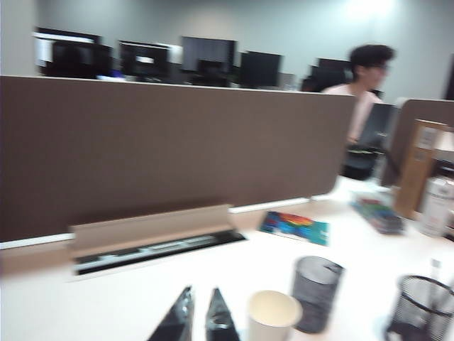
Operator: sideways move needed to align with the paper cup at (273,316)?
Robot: right by 6.7 centimetres
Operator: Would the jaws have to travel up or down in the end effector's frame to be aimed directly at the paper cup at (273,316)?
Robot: down
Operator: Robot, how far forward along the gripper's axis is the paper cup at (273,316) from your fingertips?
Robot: around 25.3 centimetres
